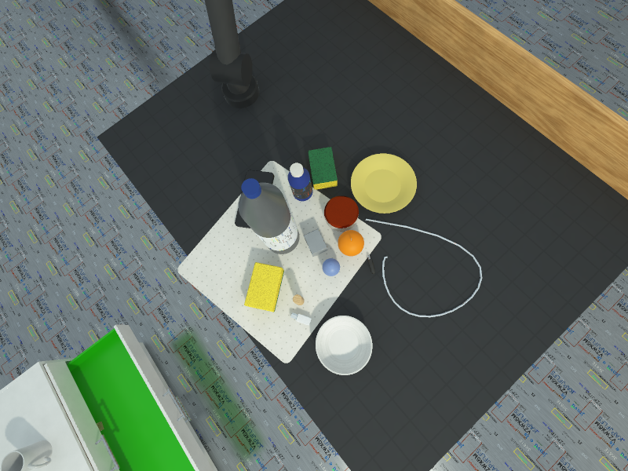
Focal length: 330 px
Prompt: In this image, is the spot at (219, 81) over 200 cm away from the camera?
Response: No.

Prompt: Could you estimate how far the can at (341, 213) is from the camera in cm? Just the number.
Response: 81.1

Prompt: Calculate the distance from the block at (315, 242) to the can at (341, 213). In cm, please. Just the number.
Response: 9.6

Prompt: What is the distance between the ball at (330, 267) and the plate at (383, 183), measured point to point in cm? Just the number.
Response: 26.6

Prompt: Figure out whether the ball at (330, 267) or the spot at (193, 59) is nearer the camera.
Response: ball at (330, 267)

